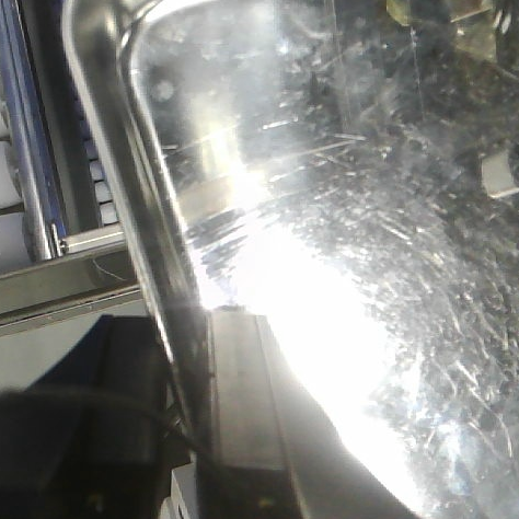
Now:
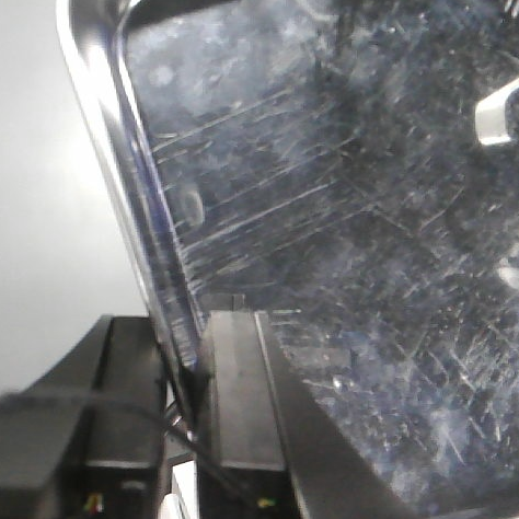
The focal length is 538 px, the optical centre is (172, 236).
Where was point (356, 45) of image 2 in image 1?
[350, 60]
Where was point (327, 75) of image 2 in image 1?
[323, 88]
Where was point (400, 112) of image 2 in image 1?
[395, 124]
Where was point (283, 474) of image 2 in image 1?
on the gripper
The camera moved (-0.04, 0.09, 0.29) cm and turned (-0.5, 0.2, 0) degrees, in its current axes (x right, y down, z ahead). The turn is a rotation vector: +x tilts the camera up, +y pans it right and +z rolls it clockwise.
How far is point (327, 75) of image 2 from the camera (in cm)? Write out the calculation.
In image 1: (323, 88)
Lens distortion: small
Corrected for the turn = (323, 88) rotated by (0.5, -0.2, 0) degrees = (321, 83)
Shift in y = 83 - 75 = 8 px, too small to triangulate
Depth by eye ≈ 17.6 cm
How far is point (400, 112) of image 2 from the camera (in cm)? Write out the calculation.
In image 1: (395, 124)
Lens distortion: small
Corrected for the turn = (395, 124) rotated by (0.5, -0.2, 0) degrees = (393, 119)
Shift in x = 393 - 400 = -7 px, too small to triangulate
Depth by eye ≈ 18.0 cm
